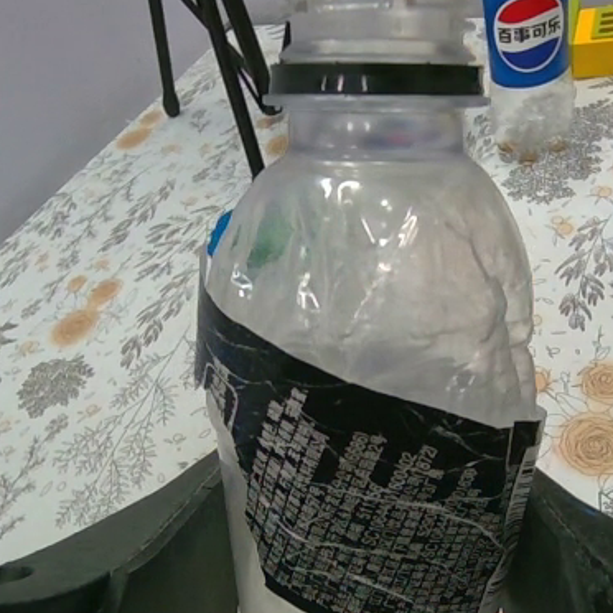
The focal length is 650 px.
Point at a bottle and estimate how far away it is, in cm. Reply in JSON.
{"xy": [366, 332], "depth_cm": 8.5}
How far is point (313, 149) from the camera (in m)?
0.092
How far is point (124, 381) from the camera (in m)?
0.470
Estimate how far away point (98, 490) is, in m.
0.412
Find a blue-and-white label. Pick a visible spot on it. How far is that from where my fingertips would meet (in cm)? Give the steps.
Where the fingertips would meet: at (371, 458), depth: about 14.9 cm
Blue-and-white label: at (524, 7), depth: about 42.3 cm
Ahead = object depth - fingertip depth = 42.3 - 14.9 = 27.4 cm
Right of the fingertips: about 9.9 cm
Down from the fingertips: about -26.4 cm
Straight-line distance = sqrt(ahead^2 + right^2 + down^2) = sqrt(27.4^2 + 9.9^2 + (-26.4)^2) = 39.3 cm
